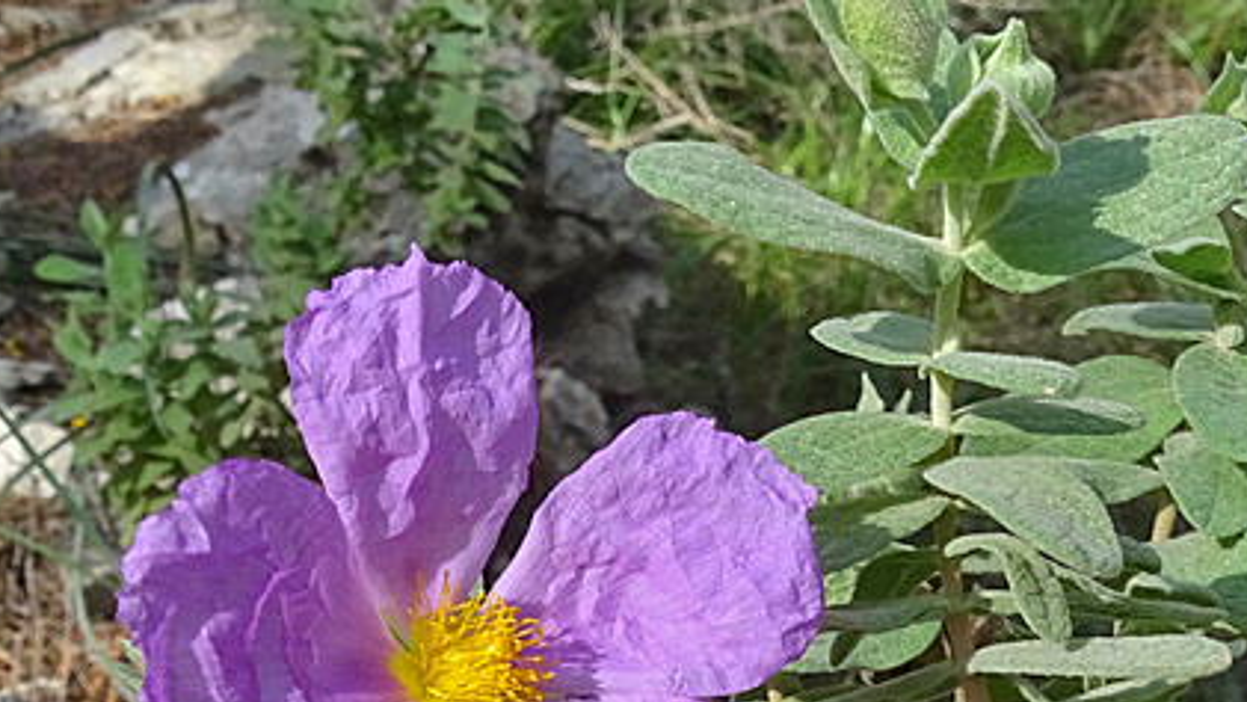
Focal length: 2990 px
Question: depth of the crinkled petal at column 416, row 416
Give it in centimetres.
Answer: 23.3 cm.

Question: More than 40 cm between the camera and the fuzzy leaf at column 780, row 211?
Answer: No.

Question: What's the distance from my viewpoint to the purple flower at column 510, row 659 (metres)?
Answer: 0.239 m.

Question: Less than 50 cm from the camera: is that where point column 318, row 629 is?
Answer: Yes.

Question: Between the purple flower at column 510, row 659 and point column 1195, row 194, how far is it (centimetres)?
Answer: 6.6 cm.

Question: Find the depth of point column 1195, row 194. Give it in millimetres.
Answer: 238 mm.

